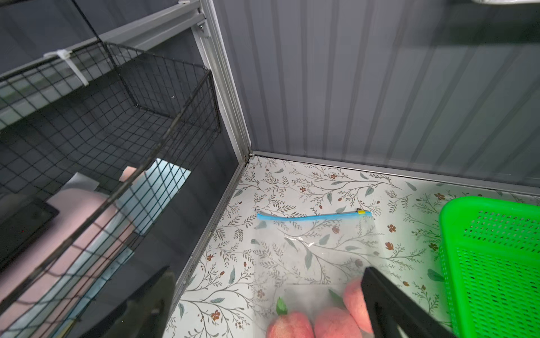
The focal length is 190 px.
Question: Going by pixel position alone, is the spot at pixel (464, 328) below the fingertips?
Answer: Yes

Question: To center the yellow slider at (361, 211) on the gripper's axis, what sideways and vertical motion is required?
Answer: Right by 21.4cm and down by 19.7cm

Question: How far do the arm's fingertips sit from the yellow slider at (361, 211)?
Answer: About 41.1cm

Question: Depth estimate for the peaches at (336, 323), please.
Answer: About 28.1cm

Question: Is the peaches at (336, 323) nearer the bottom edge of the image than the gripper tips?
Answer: Yes

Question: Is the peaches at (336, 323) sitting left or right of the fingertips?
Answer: Right

